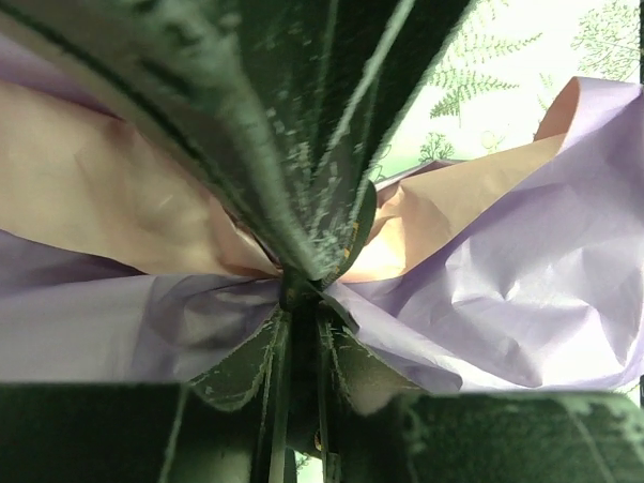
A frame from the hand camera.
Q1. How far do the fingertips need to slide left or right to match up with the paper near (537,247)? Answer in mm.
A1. Right: 81 mm

